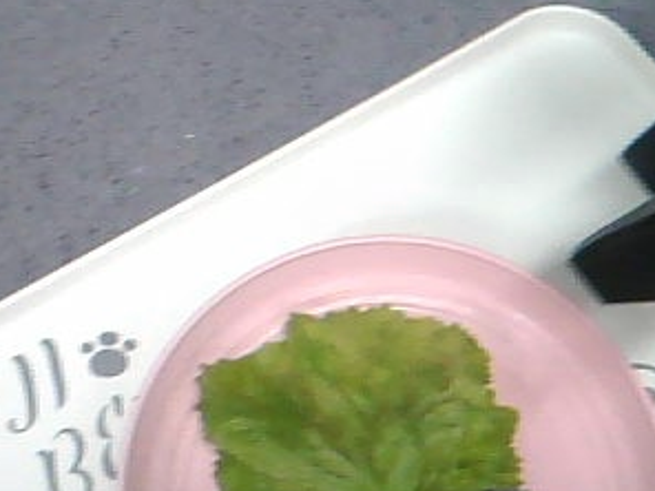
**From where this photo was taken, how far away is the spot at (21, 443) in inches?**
around 16.0 in

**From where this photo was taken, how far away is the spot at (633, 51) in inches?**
around 18.9 in

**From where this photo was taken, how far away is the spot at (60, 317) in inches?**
around 16.9 in

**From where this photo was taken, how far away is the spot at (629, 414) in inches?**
around 15.5 in

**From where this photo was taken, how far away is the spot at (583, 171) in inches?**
around 18.1 in

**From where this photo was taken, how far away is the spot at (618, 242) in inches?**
around 13.1 in

